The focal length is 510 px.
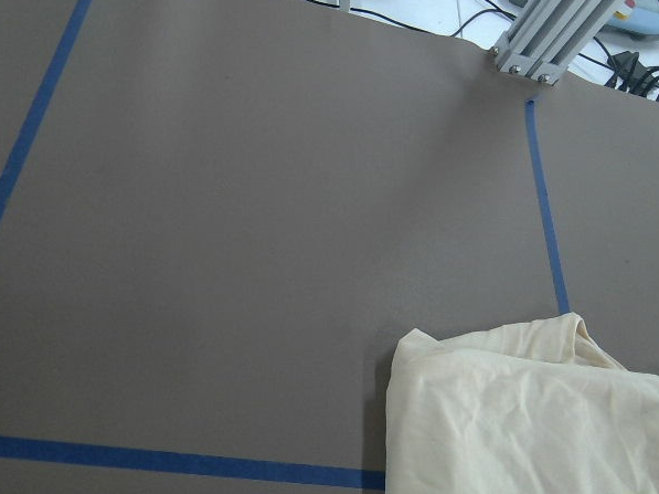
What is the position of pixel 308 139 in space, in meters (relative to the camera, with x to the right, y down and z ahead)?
(-0.016, -0.083, 0.400)

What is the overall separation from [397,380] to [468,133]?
23.8 centimetres

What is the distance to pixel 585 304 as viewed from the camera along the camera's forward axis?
15.82 inches

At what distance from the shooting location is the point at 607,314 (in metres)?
0.403

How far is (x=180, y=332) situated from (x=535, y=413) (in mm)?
236

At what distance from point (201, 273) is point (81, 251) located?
7.3 cm

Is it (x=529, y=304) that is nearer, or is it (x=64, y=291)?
(x=64, y=291)

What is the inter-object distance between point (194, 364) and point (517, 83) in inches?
15.85

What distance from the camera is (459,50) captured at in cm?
50.3

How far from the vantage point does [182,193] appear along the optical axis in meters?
0.347

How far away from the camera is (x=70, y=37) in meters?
0.381

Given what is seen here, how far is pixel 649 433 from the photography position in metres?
0.360

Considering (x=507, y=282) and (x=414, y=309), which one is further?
(x=507, y=282)

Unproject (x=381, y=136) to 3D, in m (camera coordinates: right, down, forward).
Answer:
(0.042, -0.090, 0.422)

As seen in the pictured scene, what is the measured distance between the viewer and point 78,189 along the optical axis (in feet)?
1.075

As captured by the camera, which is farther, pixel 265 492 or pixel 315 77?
pixel 315 77

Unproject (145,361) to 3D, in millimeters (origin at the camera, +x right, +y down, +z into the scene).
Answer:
(-105, 65, 290)

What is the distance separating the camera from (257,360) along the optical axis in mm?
309

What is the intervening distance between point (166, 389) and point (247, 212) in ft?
0.423

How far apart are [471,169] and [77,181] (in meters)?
0.301

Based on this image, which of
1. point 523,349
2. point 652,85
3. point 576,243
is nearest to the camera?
point 523,349

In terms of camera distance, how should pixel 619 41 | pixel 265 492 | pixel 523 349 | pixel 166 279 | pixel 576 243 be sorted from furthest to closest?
pixel 619 41
pixel 576 243
pixel 523 349
pixel 166 279
pixel 265 492

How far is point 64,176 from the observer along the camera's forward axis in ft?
1.080
